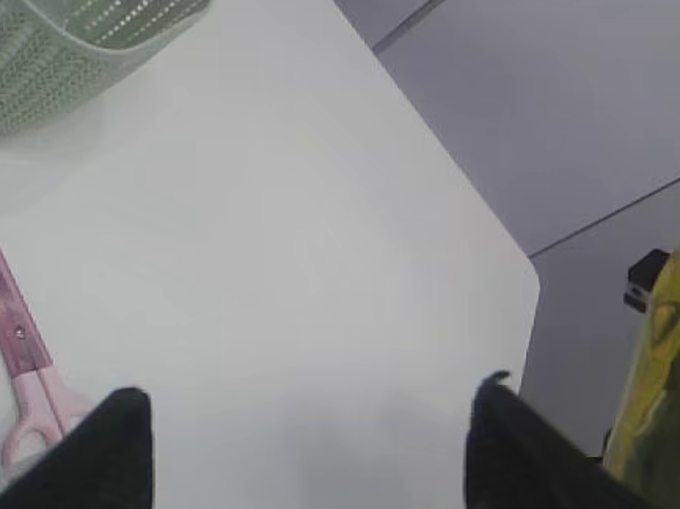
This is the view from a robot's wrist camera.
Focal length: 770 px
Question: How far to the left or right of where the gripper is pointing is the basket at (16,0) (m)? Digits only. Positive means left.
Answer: 0.116

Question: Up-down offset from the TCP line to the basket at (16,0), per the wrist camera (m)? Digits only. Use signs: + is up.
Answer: 0.050

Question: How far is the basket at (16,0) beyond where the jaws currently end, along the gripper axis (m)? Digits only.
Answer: 0.224

